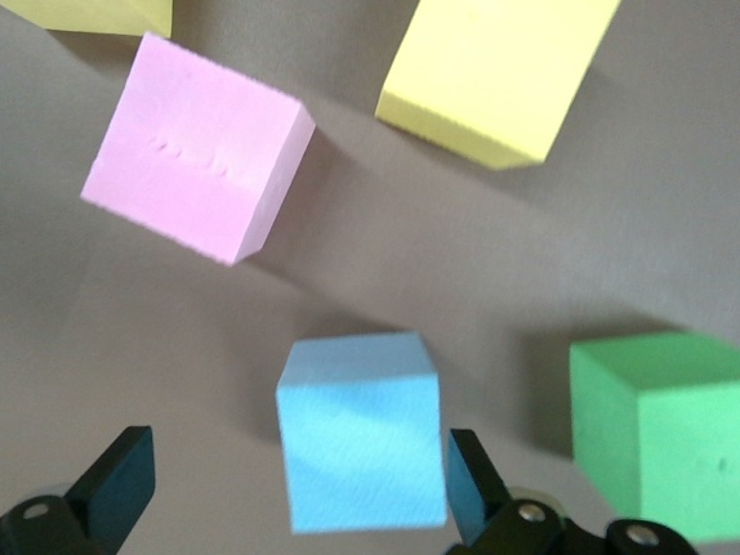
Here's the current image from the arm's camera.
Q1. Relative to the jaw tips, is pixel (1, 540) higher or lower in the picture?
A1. In the picture, pixel (1, 540) appears lower than the jaw tips.

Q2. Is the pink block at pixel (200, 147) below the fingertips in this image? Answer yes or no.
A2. No.

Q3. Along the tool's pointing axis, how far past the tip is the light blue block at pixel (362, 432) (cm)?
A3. The approach-axis offset between the TCP and the light blue block at pixel (362, 432) is 2.0 cm.

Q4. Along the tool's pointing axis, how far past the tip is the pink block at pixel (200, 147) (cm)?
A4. The approach-axis offset between the TCP and the pink block at pixel (200, 147) is 2.0 cm.

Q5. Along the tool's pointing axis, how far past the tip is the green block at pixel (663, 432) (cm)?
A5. The approach-axis offset between the TCP and the green block at pixel (663, 432) is 1.7 cm.

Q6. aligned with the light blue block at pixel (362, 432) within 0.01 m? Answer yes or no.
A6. no

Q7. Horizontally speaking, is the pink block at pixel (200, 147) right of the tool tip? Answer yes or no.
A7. no

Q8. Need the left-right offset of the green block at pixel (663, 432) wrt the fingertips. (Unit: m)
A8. Measured sideways from the fingers, the position of the green block at pixel (663, 432) is 0.131 m right.

